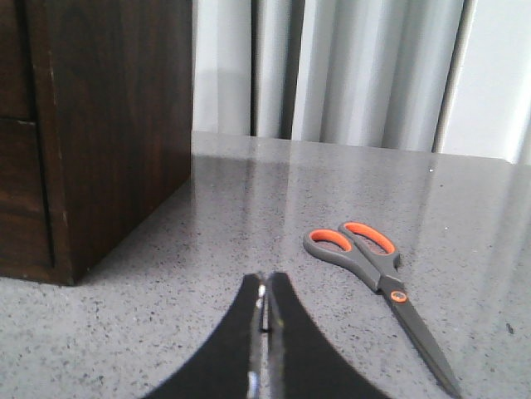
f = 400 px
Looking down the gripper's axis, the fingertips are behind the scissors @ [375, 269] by 17 centimeters.
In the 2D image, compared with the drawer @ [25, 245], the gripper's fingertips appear lower.
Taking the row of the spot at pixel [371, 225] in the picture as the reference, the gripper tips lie below it.
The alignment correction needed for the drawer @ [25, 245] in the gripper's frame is 16 centimeters left and 6 centimeters down.
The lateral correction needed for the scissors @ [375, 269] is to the right.
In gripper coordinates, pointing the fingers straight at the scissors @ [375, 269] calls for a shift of 8 centimeters right and 10 centimeters down.
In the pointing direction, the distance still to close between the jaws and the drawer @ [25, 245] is 15 centimeters.
